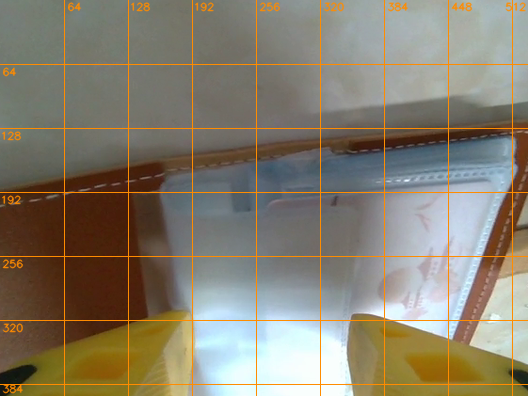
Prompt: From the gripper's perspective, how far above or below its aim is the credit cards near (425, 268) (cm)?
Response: up: 0.4

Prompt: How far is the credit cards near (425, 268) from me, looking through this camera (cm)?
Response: 10.9

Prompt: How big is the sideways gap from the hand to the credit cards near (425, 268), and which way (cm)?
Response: right: 4.6

